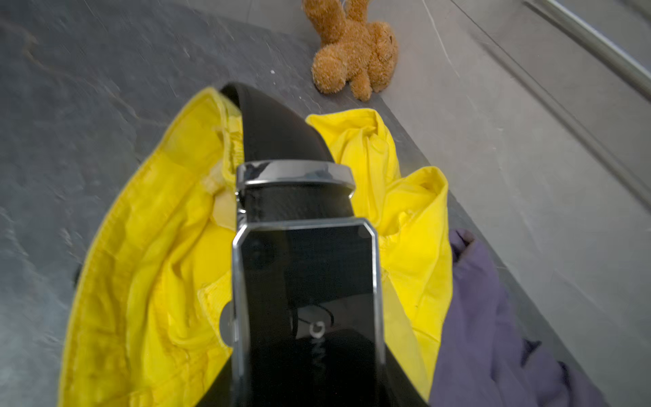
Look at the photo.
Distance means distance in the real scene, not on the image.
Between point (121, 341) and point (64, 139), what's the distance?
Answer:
About 19.5 centimeters.
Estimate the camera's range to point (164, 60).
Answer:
About 32.7 centimeters.
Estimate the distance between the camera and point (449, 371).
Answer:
About 24.5 centimeters.
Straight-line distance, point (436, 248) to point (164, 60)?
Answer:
About 43.6 centimeters.
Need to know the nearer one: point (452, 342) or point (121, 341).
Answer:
Point (121, 341).
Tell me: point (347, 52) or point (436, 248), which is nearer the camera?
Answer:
Point (436, 248).
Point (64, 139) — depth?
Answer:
About 21.8 centimeters.
